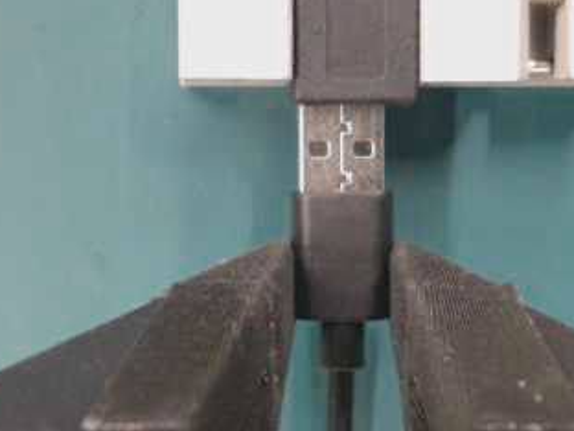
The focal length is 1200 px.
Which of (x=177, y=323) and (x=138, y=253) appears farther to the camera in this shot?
(x=138, y=253)

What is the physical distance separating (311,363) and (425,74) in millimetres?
48

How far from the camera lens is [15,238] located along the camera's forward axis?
0.170 meters

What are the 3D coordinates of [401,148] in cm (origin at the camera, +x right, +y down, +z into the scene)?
(1.7, -1.0, 17.6)

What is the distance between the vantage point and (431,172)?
0.176m

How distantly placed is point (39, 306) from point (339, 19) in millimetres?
58

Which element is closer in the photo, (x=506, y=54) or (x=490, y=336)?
(x=490, y=336)

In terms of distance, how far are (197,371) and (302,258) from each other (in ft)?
0.222

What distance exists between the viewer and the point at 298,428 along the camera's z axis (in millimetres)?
176

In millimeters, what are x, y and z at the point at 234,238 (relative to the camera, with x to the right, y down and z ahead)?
(-8, 3, 173)

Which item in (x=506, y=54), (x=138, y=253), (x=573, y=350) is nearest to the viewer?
(x=573, y=350)

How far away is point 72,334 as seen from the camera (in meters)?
0.171

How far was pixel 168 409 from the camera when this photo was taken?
8.9 centimetres

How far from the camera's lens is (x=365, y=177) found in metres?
0.166

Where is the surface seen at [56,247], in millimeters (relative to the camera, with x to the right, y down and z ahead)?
(-33, 5, 171)

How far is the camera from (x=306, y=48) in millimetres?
162

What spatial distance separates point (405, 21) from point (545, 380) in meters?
0.077

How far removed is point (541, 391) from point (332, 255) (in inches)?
2.90

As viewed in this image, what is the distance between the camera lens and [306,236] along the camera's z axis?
6.50 inches

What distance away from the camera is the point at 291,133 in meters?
0.173

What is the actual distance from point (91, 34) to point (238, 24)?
22mm

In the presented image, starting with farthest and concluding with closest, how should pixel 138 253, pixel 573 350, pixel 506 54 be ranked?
pixel 138 253 > pixel 506 54 > pixel 573 350
